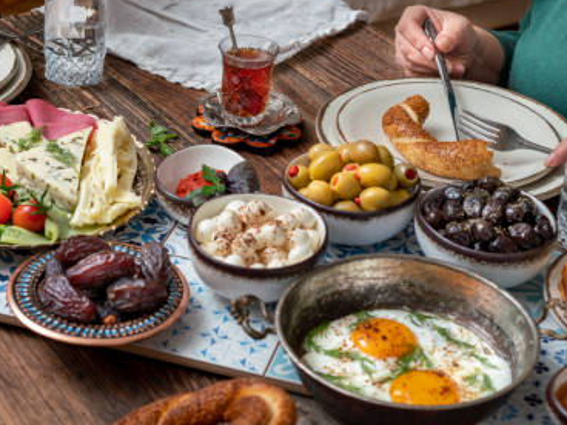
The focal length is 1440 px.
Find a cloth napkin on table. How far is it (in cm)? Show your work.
Position in the image: (196, 22)
Opposite edges: (107, 34), (362, 13)
Apparent size = sqrt((362 - 107)^2 + (34 - 13)^2) = 256 px
True size ≈ 28.5 cm
Distance = focal length * true size / apparent size = 1440 * 28.5 / 256 = 160.3 cm
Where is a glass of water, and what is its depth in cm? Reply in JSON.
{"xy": [76, 11], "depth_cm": 144.8}
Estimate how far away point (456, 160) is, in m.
1.26
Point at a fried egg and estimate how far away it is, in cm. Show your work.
Position in the image: (405, 358)
Opposite edges: (304, 344), (510, 373)
Apparent size = sqrt((510 - 304)^2 + (373 - 344)^2) = 208 px
True size ≈ 15.2 cm
Distance = focal length * true size / apparent size = 1440 * 15.2 / 208 = 105.2 cm
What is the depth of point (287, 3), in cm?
162.9
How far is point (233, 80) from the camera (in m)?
1.36
